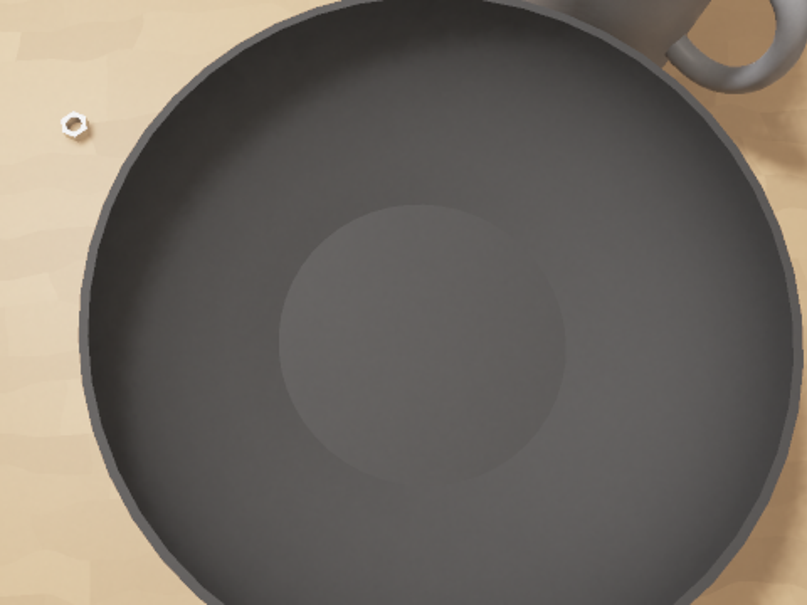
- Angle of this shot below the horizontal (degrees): 75
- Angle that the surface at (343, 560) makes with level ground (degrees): 31
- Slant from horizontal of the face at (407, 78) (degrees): 43
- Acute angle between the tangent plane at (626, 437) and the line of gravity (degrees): 61
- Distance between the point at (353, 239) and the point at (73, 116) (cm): 12
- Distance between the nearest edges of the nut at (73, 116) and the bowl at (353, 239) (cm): 6
